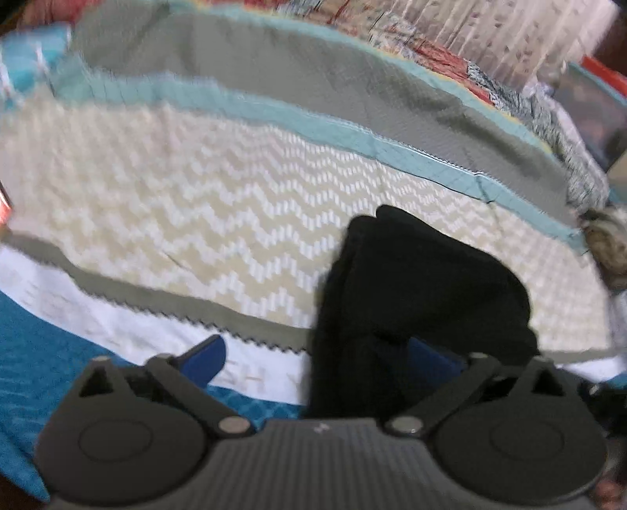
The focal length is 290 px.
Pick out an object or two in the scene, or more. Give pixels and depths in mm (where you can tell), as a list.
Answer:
- black pants (415, 290)
- bed (219, 220): 245 mm

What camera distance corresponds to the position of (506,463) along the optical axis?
1.60 inches

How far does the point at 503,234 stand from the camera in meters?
0.402

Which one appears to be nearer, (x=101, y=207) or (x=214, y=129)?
(x=101, y=207)

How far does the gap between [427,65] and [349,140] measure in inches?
18.20

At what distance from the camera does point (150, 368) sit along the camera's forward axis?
8.0 centimetres

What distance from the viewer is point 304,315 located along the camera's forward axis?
0.742ft

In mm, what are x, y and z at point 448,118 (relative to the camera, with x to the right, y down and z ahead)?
(279, -332, 537)

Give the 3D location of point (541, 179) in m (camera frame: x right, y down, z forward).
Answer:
(0.605, -0.247, 0.608)

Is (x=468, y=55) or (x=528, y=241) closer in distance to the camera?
(x=528, y=241)

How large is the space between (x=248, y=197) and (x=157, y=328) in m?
0.151

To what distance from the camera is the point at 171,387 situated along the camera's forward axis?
0.072m

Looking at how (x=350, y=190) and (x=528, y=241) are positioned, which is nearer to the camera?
(x=350, y=190)

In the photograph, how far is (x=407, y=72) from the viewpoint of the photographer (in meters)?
0.497

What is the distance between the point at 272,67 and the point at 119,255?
0.433 metres

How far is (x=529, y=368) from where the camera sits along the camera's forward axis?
7.3 centimetres

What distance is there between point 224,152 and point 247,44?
32.1 centimetres

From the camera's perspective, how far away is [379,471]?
0.045 metres
